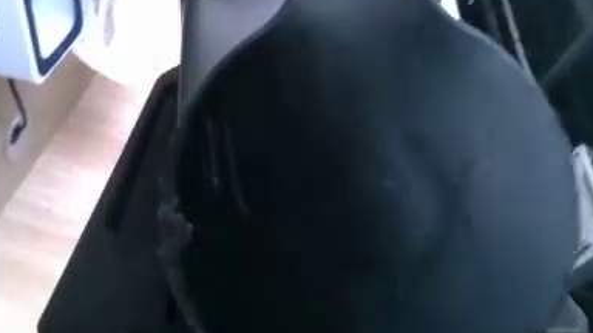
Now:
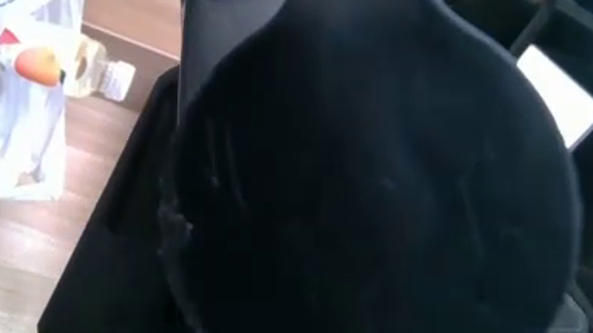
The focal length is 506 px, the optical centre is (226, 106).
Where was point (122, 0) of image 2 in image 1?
out of view
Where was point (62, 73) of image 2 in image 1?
out of view
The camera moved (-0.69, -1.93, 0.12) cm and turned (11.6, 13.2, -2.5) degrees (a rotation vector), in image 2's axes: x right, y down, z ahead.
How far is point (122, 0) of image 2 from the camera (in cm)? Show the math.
In image 1: out of view, so can't triangulate
Depth by eye ≈ 94.1 cm
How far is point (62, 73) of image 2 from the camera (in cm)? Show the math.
In image 1: out of view, so can't triangulate
Depth by eye ≈ 49.3 cm
